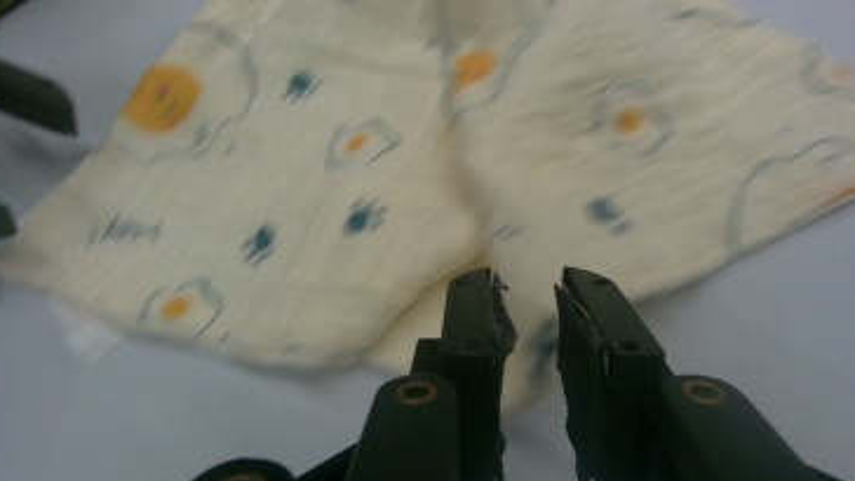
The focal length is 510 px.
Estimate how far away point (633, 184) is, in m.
0.18
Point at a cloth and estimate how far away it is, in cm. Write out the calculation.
Location: (456, 177)
Edges: (36, 206), (835, 206)
Span in pixels = 835 - 36 = 799 px
Physical span ≈ 32.5 cm
Distance from the camera = focal length × physical span / span in pixels = 510 × 32.5 / 799 = 20.7 cm
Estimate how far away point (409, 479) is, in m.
0.06
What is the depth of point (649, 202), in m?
0.18
